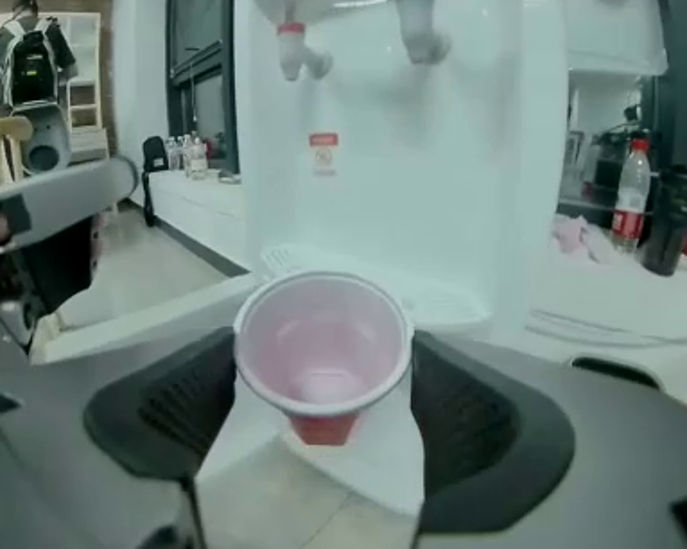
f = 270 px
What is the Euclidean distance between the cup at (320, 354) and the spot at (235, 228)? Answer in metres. They're about 0.951 metres apart.
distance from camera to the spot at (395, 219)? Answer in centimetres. Its depth is about 23.2 centimetres.
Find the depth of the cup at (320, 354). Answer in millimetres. 116 millimetres.
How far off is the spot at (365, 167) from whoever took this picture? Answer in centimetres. Estimated at 22.7 centimetres.
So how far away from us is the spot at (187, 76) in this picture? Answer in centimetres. The depth is 129.5 centimetres.
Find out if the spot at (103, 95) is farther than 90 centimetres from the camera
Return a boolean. True
